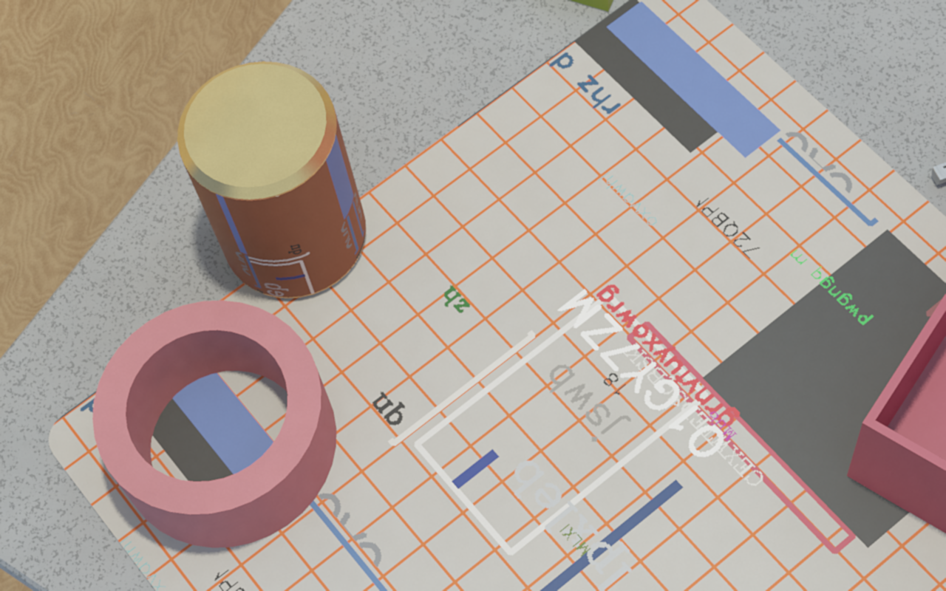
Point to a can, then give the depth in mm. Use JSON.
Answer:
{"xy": [273, 178], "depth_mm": 813}

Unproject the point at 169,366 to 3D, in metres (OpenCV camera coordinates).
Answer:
(-0.146, 0.034, 0.867)

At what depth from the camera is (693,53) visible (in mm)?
954

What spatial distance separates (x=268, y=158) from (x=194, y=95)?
0.05 metres

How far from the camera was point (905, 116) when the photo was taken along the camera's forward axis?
92.8 centimetres

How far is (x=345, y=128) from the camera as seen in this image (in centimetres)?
95.3

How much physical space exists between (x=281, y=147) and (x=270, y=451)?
5.45 inches

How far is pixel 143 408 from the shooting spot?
0.86m

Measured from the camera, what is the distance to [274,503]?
82.7 centimetres

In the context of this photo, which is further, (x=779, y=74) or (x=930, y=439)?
(x=779, y=74)

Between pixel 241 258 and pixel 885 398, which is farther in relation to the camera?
pixel 241 258

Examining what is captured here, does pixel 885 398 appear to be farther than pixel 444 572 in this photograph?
No

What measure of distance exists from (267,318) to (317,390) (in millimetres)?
45

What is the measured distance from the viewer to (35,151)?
1185 millimetres

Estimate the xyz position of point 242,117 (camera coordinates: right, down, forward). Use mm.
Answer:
(-106, -82, 829)

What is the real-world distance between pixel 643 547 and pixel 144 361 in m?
0.25

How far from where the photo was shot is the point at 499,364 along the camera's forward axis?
2.900 ft

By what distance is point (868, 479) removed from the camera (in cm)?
83.1
